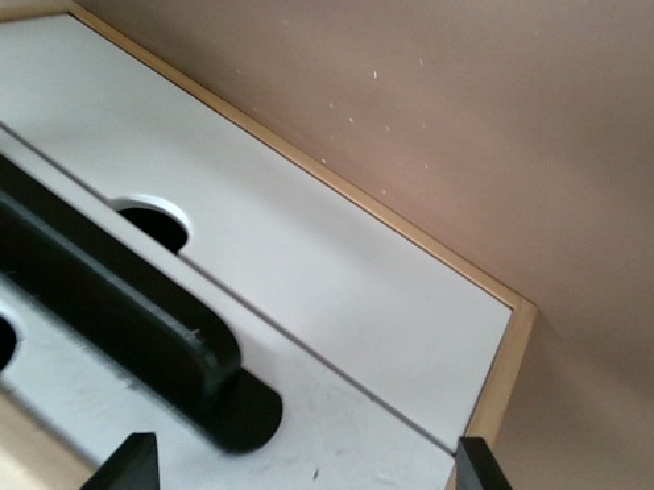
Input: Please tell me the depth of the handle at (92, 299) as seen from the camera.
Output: roughly 183 mm
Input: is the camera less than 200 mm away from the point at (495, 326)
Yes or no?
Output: no
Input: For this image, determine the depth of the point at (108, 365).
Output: roughly 188 mm
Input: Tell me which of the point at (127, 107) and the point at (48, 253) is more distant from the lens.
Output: the point at (127, 107)
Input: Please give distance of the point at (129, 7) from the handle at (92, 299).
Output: roughly 208 mm
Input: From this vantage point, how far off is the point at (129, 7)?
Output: roughly 311 mm
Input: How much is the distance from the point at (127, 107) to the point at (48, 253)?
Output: roughly 134 mm
